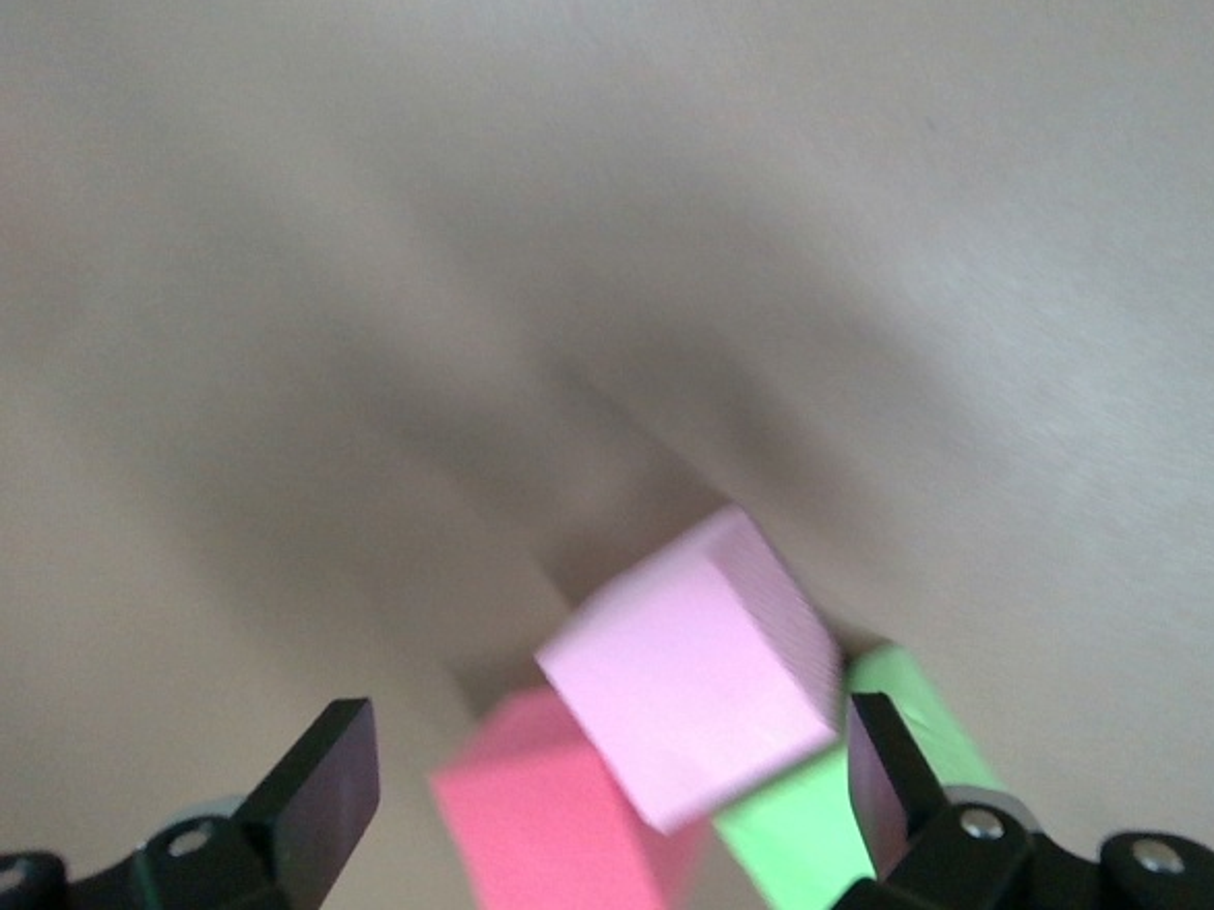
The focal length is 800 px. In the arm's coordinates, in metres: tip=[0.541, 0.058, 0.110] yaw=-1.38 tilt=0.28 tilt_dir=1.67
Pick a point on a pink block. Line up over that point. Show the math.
Pink block: at (695, 671)
Spot straight below the gripper: (678, 624)
Error right in the picture ≈ 0.005 m
Error up in the picture ≈ -0.013 m
Picture right, in the arm's axes = (cos(yaw), sin(yaw)) = (cos(-1.38), sin(-1.38)) = (0.190, -0.982)
Picture up, in the arm's axes = (-sin(yaw), cos(yaw)) = (0.982, 0.190)
Move = error right * picture right + error up * picture up = 0.005 * (0.190, -0.982) + (-0.013) * (0.982, 0.190) = (-0.012, -0.007) m
Target = tip + move = (0.541, 0.058) + (-0.012, -0.007) = (0.529, 0.051) m
Distance to move = sqrt((-0.012)^2 + (-0.007)^2) = 0.014 m
Lined up before moving (within 0.02 m)? 0.014 < 0.02, so yes
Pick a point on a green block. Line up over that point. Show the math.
Green block: at (793, 836)
Spot straight below the gripper: (678, 624)
Error right in the picture ≈ 0.030 m
Error up in the picture ≈ -0.059 m
Picture right, in the arm's axes = (cos(yaw), sin(yaw)) = (cos(-1.38), sin(-1.38)) = (0.190, -0.982)
Picture up, in the arm's axes = (-sin(yaw), cos(yaw)) = (0.982, 0.190)
Move = error right * picture right + error up * picture up = 0.030 * (0.190, -0.982) + (-0.059) * (0.982, 0.190) = (-0.052, -0.041) m
Target = tip + move = (0.541, 0.058) + (-0.052, -0.041) = (0.489, 0.017) m
Distance to move = sqrt((-0.052)^2 + (-0.041)^2) = 0.066 m
Lined up before moving (within 0.02 m)? 0.066 >= 0.02, so no
